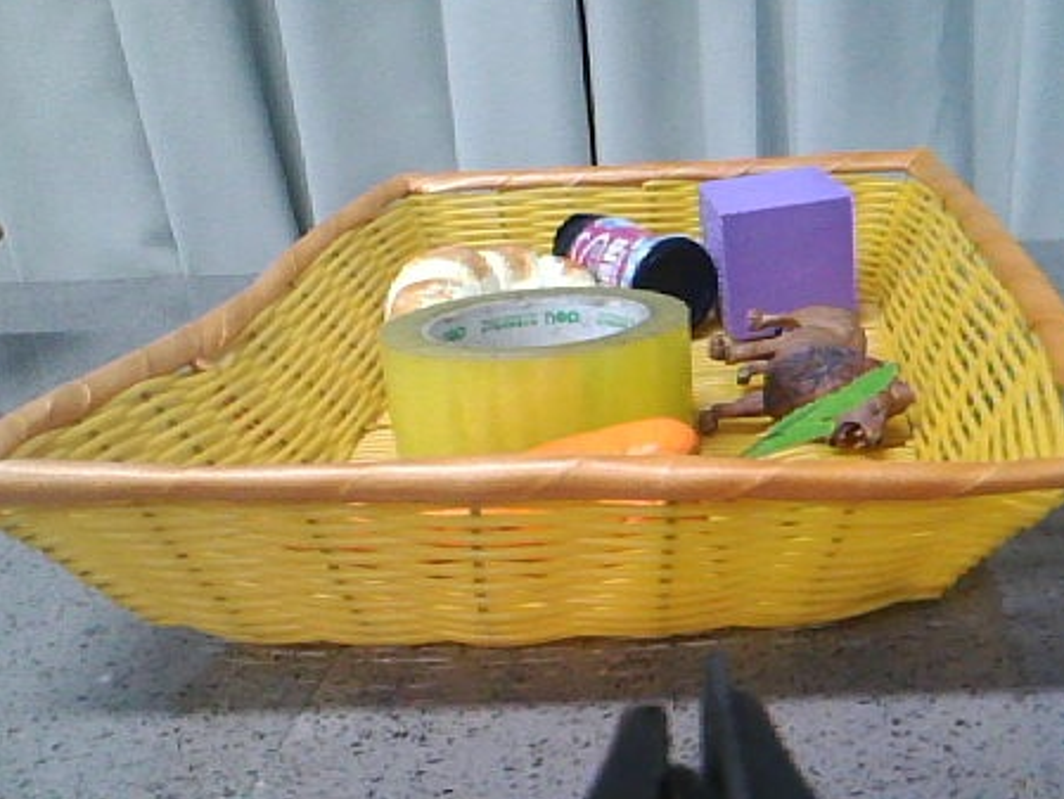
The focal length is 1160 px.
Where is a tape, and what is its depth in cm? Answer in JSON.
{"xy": [539, 371], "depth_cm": 36.8}
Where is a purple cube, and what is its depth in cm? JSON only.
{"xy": [778, 245], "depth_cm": 51.5}
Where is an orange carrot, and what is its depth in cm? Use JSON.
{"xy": [610, 437], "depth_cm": 32.4}
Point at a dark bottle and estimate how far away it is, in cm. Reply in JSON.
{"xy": [629, 254], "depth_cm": 52.8}
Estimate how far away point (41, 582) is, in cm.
38.0
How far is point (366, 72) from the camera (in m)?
0.734
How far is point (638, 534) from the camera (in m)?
0.279
